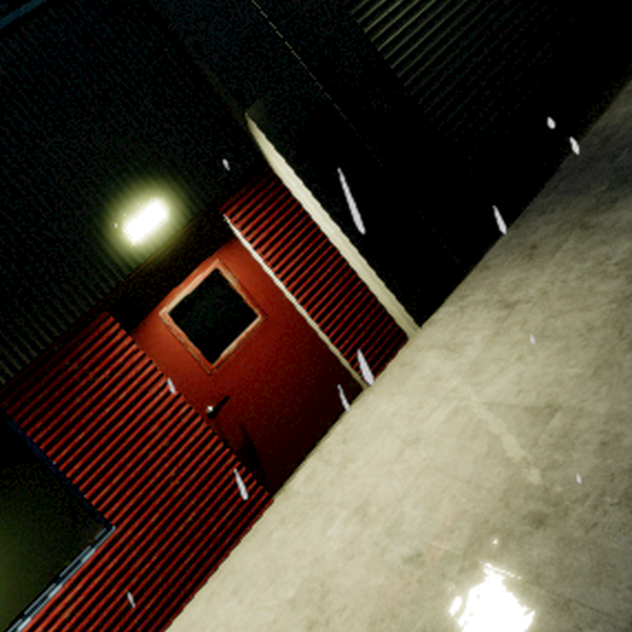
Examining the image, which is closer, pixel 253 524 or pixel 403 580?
pixel 403 580

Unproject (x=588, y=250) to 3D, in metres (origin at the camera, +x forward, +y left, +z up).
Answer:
(6.68, -2.45, 0.65)

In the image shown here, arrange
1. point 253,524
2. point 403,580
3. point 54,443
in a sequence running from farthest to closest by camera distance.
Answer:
point 253,524 > point 54,443 > point 403,580

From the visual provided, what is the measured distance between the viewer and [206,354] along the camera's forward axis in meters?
6.94

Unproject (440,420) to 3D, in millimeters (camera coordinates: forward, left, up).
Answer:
(6104, -985, -812)

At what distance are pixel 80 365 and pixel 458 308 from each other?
382cm

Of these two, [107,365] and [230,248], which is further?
[230,248]

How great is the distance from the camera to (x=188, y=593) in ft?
21.8

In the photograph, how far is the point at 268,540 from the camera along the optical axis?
642cm

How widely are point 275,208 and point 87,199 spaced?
1919 millimetres

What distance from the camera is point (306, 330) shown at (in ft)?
24.4

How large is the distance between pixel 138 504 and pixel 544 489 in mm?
3514

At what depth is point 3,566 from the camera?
19.8 ft

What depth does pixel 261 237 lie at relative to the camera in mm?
7125

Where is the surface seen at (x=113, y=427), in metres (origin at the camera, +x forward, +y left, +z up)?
(6.37, 1.84, -0.96)

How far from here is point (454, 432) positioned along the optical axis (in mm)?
5859

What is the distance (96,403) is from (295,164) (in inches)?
119

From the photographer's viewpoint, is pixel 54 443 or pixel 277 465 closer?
pixel 54 443

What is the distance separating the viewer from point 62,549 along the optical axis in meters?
6.25

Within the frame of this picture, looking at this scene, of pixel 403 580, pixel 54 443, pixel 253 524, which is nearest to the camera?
pixel 403 580

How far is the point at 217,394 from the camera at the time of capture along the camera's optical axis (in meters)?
6.96

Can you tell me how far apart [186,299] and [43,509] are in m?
2.23

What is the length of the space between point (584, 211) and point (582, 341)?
2.23 meters
